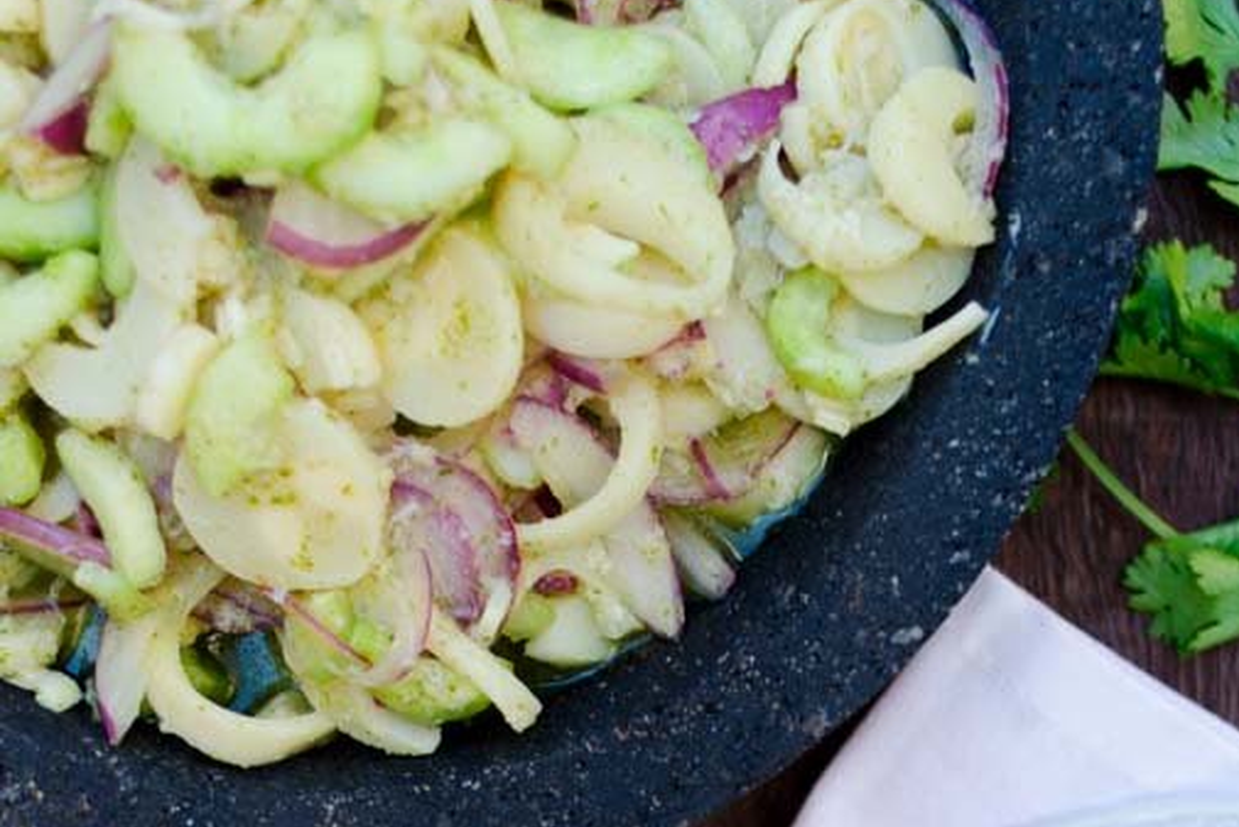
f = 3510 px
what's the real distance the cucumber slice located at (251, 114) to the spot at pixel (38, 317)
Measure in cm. 5.3 cm
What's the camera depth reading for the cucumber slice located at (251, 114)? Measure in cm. 57.3 cm
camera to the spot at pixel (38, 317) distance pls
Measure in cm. 59.1 cm
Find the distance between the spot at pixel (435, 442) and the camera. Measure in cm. 62.1 cm
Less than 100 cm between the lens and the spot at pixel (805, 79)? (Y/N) Y
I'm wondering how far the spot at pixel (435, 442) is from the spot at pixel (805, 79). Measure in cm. 9.1 cm
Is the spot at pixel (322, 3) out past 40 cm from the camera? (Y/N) Y
